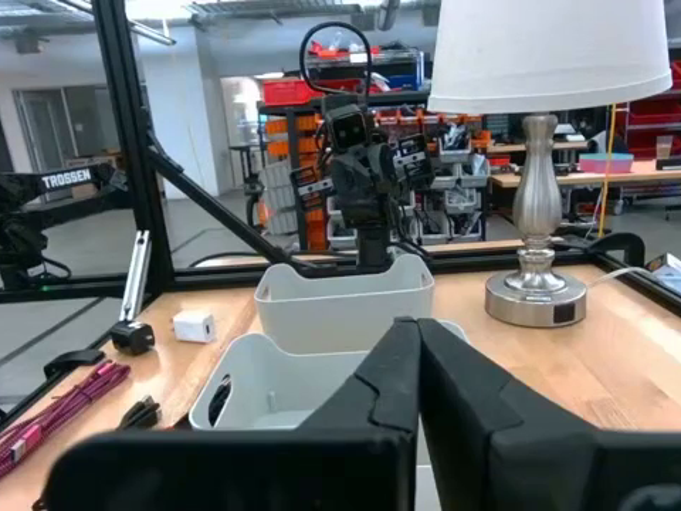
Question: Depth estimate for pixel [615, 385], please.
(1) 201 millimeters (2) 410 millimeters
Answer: (2)

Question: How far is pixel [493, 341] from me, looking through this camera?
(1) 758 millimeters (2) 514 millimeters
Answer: (2)

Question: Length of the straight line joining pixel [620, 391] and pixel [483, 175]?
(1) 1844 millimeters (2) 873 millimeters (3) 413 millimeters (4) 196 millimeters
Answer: (1)

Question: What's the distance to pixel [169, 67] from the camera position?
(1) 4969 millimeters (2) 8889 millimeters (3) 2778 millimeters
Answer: (1)

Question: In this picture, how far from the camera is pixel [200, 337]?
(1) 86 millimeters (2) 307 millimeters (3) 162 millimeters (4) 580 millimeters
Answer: (4)

